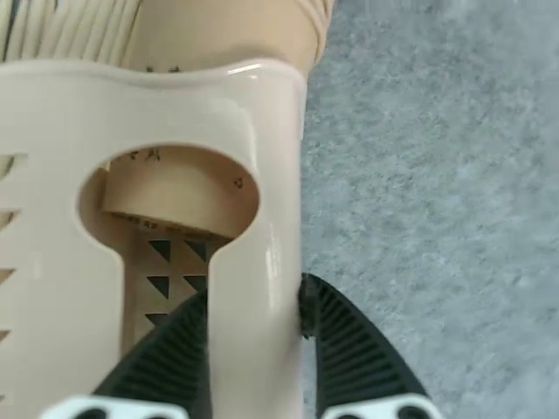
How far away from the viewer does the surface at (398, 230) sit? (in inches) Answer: 8.2 inches
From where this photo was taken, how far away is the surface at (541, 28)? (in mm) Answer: 230 millimetres
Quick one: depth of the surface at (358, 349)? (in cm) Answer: 9.3 centimetres
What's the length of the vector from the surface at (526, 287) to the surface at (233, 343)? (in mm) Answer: 177 millimetres
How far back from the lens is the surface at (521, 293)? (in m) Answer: 0.212 metres
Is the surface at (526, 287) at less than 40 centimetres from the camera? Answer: Yes
